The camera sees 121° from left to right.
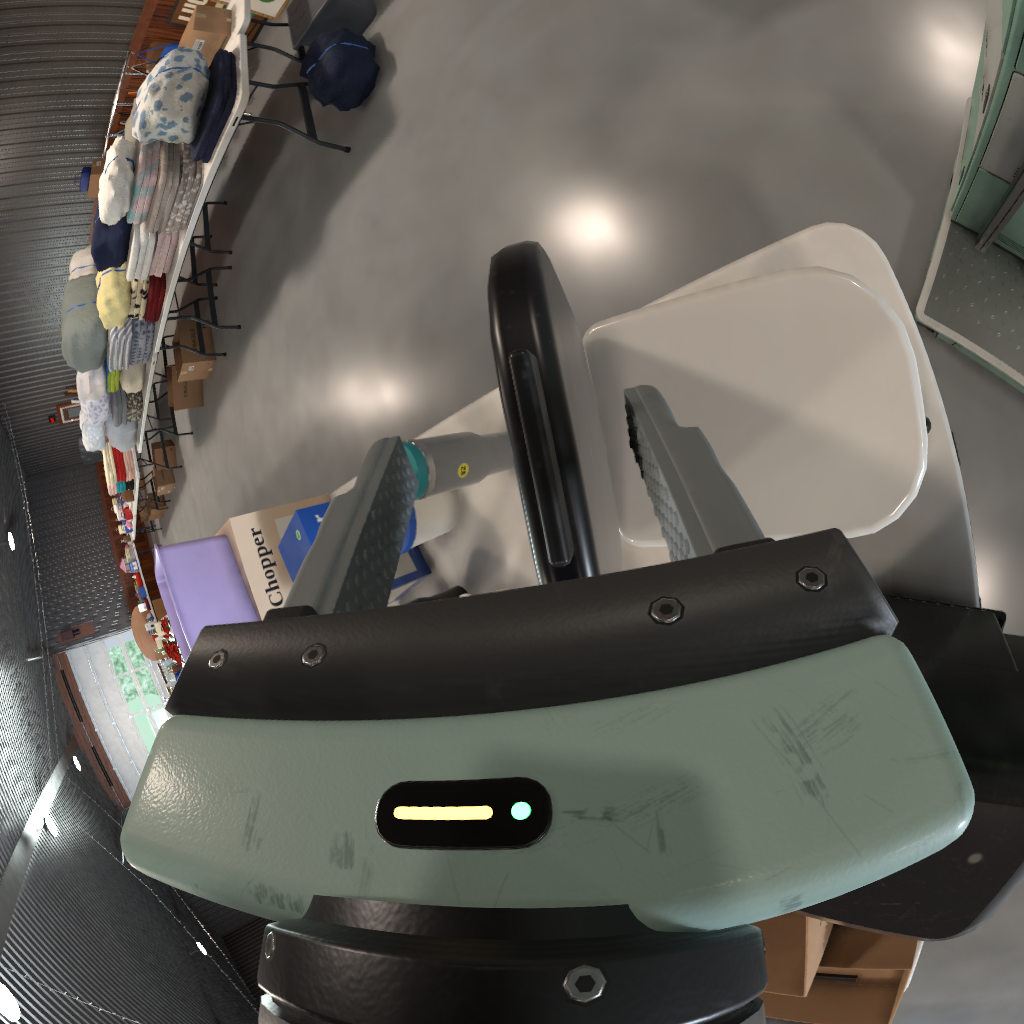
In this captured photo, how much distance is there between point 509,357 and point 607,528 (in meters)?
0.114

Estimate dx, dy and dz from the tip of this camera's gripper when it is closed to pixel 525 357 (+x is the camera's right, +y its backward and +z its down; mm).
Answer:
(2, 27, -17)

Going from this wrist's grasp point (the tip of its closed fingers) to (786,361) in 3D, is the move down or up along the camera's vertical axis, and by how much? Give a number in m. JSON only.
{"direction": "up", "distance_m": 0.072}

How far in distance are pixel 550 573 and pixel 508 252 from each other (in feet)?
0.364

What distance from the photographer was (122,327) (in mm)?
2619

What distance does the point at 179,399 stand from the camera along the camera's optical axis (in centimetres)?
426.6

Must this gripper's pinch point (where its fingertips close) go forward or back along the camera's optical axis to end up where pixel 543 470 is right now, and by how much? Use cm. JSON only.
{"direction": "back", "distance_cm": 2.4}

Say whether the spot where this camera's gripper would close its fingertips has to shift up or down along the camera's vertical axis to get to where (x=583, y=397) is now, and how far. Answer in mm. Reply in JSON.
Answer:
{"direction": "up", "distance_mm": 29}

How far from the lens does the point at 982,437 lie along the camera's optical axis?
2.577ft

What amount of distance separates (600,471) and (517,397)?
0.124 meters

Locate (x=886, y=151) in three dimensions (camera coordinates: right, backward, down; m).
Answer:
(0.958, -0.731, -0.922)

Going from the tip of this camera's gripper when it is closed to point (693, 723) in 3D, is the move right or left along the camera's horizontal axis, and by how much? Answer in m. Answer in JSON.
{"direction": "right", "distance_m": 0.018}

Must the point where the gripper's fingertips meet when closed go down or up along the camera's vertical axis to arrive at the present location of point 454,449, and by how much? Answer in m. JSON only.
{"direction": "up", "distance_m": 0.065}

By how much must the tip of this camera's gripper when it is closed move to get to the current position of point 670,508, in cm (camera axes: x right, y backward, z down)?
(3.2, 5.3, 2.3)

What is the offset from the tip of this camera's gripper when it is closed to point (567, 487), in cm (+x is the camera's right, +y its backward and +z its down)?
(1.5, 1.2, 1.6)

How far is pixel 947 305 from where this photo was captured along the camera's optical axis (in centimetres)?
67.9

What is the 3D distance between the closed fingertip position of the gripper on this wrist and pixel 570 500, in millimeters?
28

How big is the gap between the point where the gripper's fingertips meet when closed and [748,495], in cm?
22.0

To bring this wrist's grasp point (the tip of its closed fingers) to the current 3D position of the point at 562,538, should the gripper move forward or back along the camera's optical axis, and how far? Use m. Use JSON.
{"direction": "back", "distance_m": 0.021}

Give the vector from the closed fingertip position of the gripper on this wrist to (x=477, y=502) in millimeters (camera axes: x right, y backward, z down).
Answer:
(-65, -752, 6)
